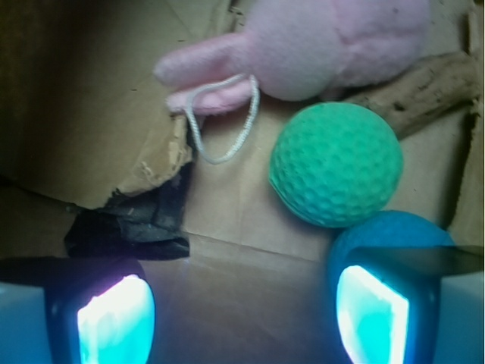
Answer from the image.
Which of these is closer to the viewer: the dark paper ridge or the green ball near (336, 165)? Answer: the green ball
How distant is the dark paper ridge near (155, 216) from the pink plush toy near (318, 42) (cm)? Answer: about 7.9 centimetres
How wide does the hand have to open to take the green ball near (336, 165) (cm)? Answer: about 3.7 centimetres
